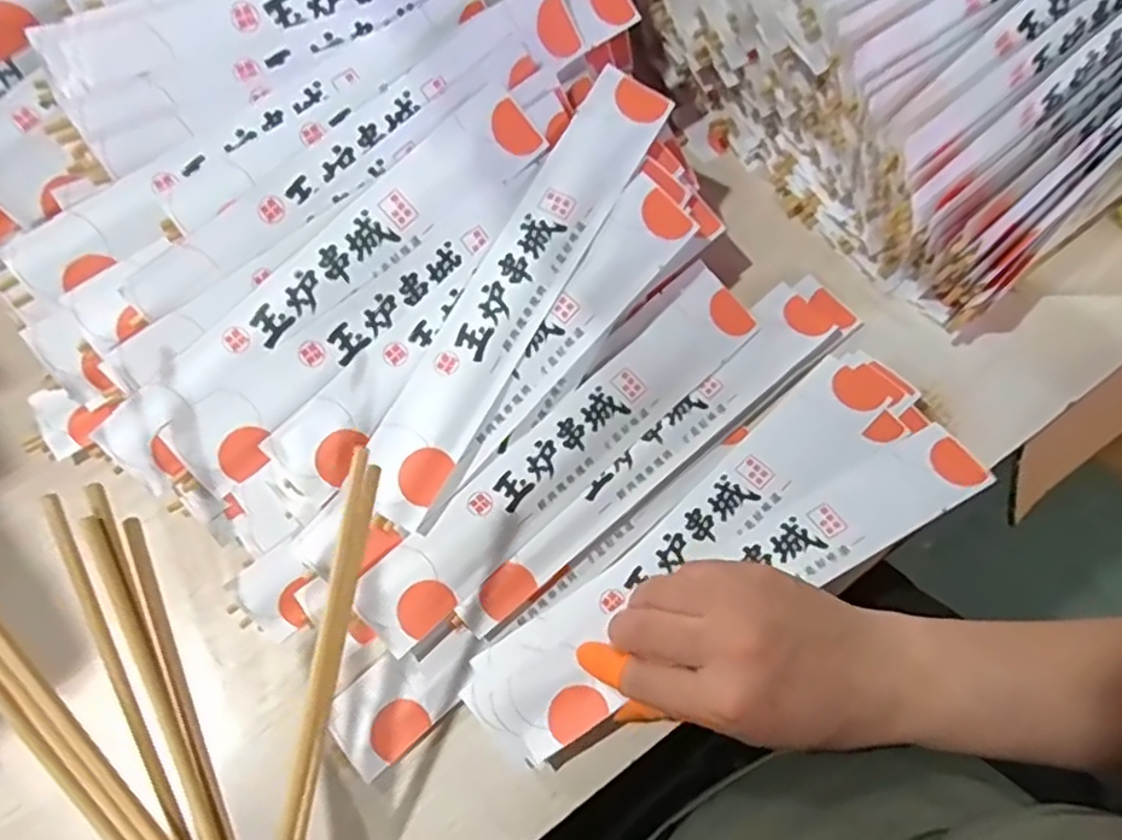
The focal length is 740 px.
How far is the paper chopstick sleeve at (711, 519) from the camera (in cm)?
39.2
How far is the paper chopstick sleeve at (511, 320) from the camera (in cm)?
39.9
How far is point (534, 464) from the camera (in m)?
0.405
